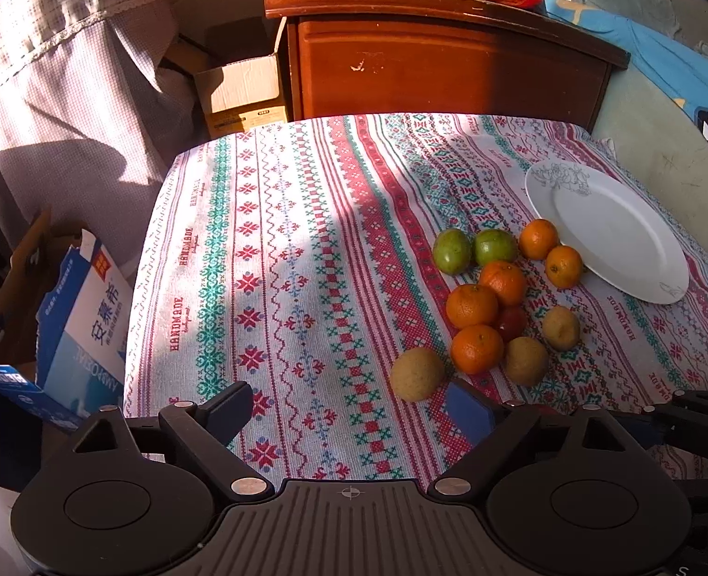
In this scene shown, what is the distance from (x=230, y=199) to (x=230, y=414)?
0.738ft

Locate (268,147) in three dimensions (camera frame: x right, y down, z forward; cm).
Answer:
(-8.8, -14.6, 33.4)

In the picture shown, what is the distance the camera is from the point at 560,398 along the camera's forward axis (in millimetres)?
176

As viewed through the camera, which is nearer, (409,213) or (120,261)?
(409,213)

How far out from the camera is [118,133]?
354mm

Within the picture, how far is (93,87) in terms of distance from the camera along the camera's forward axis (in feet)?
0.961

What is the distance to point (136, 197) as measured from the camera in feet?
1.414

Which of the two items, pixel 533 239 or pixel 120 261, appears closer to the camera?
pixel 533 239

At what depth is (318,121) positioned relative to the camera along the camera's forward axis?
0.348 m

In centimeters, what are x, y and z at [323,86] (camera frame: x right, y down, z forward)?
(-3.4, -23.1, 34.9)

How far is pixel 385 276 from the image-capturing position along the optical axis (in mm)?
236

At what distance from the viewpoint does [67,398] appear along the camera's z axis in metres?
0.294

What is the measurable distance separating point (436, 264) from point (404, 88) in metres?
0.256

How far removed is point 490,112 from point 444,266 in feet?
0.988

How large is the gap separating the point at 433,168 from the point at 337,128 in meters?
0.115

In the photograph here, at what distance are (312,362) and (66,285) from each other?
0.346 m

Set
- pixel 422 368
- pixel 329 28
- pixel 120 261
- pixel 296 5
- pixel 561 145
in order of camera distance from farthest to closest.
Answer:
pixel 120 261 → pixel 561 145 → pixel 329 28 → pixel 296 5 → pixel 422 368

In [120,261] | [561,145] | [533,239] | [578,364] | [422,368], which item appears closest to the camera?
[422,368]

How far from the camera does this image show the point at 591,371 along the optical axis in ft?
0.609

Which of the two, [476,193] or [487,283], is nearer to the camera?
[487,283]

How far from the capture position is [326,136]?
0.346m

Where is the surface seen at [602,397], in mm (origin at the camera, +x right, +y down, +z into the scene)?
(162, 69, 175)

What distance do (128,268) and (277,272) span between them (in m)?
0.399
